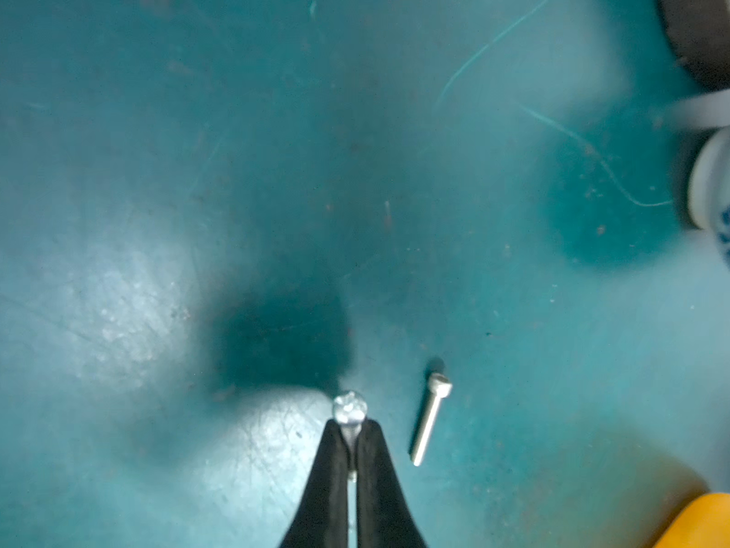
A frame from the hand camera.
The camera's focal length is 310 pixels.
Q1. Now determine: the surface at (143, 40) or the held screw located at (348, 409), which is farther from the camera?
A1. My answer is the held screw located at (348, 409).

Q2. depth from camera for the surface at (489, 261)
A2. Depth: 11.8 cm.

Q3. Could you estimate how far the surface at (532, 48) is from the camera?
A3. Looks like 10.7 cm.

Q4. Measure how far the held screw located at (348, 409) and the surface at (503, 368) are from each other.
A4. Close to 7.1 cm.

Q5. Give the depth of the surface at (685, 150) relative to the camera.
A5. I'd say 14.3 cm.

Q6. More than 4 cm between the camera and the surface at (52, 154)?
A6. Yes

